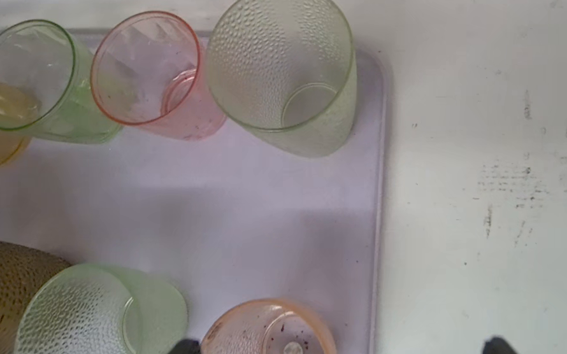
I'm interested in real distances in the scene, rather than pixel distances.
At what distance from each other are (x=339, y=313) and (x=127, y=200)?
0.594 ft

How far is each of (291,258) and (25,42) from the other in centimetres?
23.7

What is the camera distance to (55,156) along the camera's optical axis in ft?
1.25

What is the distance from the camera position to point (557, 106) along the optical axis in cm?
28.6

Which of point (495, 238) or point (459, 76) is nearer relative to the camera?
point (495, 238)

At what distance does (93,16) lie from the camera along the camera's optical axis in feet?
1.31

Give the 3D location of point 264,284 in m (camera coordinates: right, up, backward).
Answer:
(-0.010, -0.068, -0.319)

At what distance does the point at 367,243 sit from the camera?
305 millimetres

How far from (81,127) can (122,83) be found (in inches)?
1.70

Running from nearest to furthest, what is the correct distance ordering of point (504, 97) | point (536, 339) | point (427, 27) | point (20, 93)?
point (536, 339), point (504, 97), point (427, 27), point (20, 93)

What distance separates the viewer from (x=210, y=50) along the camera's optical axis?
0.23 meters

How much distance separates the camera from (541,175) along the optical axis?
0.929 ft

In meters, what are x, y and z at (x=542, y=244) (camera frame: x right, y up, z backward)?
(0.175, -0.043, -0.277)

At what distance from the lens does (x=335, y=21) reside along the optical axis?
0.23 metres

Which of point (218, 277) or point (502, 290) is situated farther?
point (218, 277)

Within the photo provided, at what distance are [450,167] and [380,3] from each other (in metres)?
0.14

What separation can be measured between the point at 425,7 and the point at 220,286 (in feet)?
0.83

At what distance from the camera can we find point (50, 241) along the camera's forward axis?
1.209 feet

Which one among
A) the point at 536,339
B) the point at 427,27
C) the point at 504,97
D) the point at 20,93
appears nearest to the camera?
the point at 536,339

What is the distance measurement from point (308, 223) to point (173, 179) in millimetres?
111

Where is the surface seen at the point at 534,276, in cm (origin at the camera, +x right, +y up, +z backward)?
(16.7, -6.2, -27.6)

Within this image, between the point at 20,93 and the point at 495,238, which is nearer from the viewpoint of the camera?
the point at 495,238

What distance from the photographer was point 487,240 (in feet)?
0.94
